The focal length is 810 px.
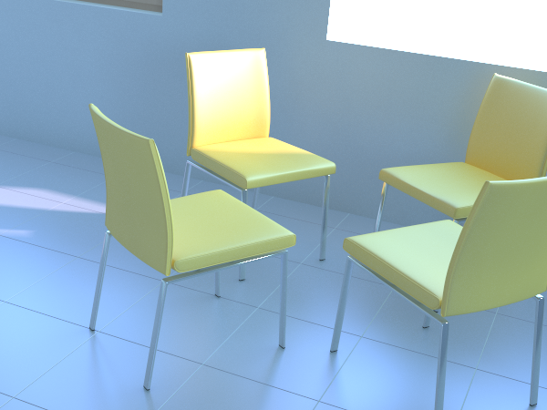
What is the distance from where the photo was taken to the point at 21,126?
4.02 meters

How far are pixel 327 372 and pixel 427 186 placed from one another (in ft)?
2.52

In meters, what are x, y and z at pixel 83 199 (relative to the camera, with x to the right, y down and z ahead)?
(-0.80, -0.02, 3.38)

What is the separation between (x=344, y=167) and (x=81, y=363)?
1.55 metres

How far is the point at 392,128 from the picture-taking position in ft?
10.7

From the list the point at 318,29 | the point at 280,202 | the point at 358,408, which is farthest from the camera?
the point at 280,202

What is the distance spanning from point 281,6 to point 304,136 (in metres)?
0.54

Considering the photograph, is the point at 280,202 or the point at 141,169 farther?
the point at 280,202

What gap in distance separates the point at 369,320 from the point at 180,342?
24.8 inches

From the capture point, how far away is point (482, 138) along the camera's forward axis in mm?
2956

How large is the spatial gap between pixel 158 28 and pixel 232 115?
0.77 m

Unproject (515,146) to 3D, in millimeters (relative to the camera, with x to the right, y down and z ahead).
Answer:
(840, -204, 2840)

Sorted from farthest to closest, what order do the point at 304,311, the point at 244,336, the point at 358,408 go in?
the point at 304,311 → the point at 244,336 → the point at 358,408

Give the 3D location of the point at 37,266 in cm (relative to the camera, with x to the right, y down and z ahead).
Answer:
(-82, 21, 277)

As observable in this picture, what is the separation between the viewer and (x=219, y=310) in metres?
2.59

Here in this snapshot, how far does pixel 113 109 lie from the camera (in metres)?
3.77

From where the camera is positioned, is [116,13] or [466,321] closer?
[466,321]

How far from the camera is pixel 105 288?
8.75ft

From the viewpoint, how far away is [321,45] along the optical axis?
3282mm

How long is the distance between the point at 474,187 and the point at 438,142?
0.50 meters

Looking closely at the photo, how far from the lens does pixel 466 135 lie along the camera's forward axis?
3.17 m

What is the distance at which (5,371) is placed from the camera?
2178mm

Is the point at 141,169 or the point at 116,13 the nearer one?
the point at 141,169
